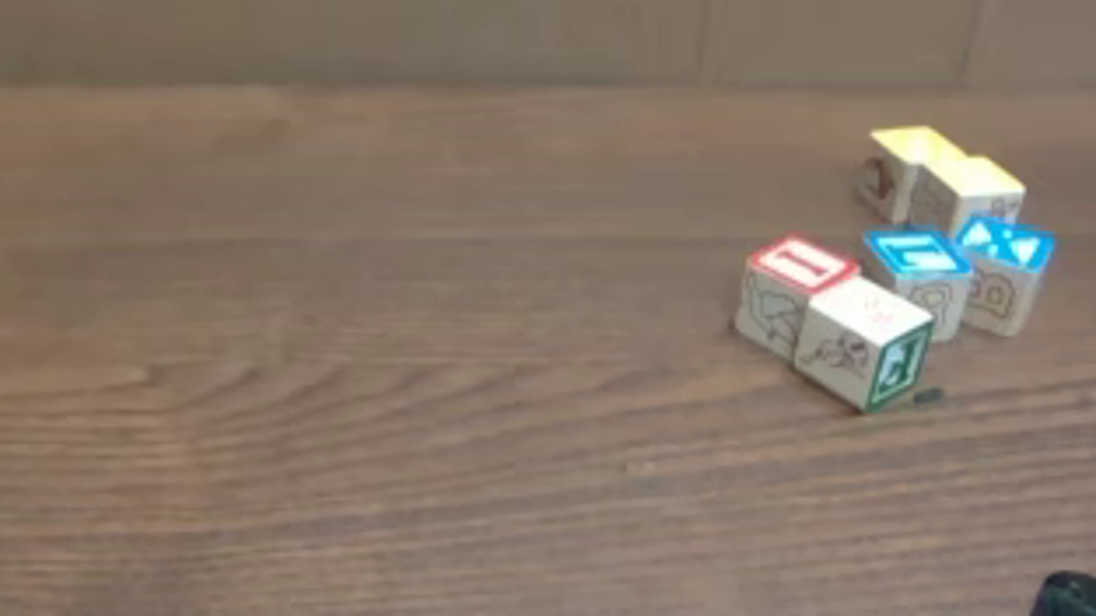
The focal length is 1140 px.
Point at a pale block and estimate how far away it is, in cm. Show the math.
Location: (866, 334)
Opposite edges: (807, 316), (920, 372)
Size in pixels = sqrt((920 - 807)**2 + (372 - 316)**2) = 126 px
Physical size ~ 4.1 cm
Distance from the camera = focal length * physical size / size in pixels = 1140 * 4.1 / 126 = 37.1 cm
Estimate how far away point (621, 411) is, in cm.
38.2
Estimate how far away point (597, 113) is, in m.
0.59
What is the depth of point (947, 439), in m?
0.37
